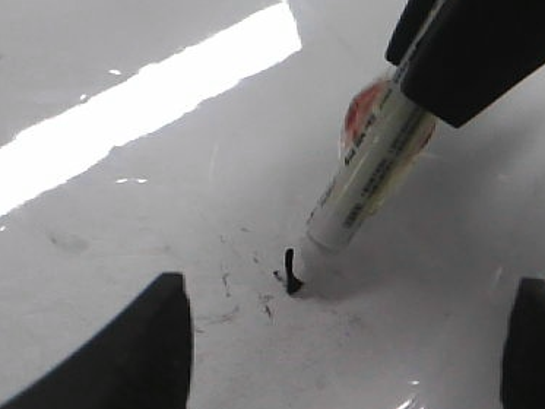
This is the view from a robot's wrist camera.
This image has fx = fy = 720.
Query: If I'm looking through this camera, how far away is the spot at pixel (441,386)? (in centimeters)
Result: About 24.1 cm from the camera.
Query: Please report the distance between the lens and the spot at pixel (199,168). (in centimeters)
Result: Maybe 25.3 cm.
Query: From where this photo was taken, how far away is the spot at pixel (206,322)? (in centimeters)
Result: About 23.5 cm.
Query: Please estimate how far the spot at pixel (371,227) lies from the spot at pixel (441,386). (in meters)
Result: Just about 0.057 m.
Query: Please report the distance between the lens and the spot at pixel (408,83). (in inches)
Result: Roughly 7.4 in from the viewpoint.
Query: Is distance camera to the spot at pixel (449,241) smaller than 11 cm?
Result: No.
